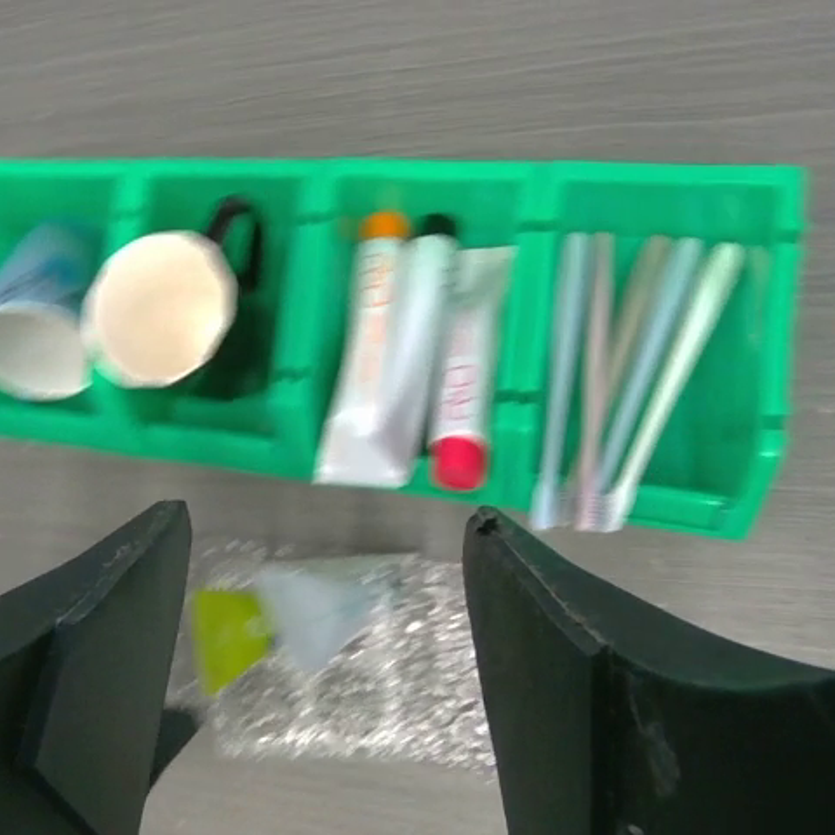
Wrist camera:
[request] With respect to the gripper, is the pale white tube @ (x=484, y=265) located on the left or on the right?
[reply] Right
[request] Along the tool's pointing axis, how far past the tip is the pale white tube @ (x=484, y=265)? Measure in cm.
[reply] 29.1 centimetres
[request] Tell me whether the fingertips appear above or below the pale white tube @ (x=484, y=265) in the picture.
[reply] Below
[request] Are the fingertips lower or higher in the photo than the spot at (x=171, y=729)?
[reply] Higher
